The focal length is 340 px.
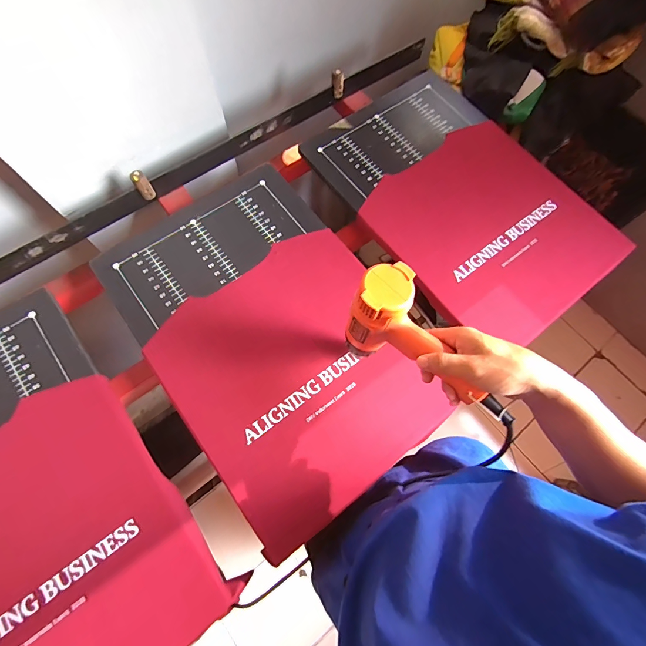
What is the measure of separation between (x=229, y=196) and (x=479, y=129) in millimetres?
589

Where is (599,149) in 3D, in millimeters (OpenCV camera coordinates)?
(928, -581, 1149)

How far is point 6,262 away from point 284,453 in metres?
0.61

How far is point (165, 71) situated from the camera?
1.988 ft

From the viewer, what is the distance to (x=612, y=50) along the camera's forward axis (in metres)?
0.73

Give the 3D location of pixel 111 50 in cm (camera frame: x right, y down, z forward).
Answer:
(-34.6, -44.5, 56.0)

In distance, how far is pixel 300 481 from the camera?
20.66 inches

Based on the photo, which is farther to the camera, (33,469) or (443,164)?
(443,164)

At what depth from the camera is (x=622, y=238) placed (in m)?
0.69

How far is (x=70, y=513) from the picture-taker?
1.635 feet

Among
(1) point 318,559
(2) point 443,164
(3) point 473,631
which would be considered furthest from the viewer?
(2) point 443,164

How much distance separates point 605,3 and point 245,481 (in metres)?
1.02

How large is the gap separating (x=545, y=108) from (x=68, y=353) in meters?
1.11

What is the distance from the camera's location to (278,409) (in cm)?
55.7

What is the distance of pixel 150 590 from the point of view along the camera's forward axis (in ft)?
1.57

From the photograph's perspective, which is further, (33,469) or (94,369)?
(94,369)

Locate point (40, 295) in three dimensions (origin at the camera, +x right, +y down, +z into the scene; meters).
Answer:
(-0.504, -0.050, 0.613)

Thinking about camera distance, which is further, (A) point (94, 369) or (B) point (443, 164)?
(B) point (443, 164)

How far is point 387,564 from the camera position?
0.35 meters

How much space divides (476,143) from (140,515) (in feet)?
3.14

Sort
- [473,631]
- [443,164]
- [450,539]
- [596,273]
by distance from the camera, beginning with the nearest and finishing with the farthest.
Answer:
[473,631], [450,539], [596,273], [443,164]

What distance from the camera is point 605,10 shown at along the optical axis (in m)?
0.61

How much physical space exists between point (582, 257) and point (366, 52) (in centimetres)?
79.0
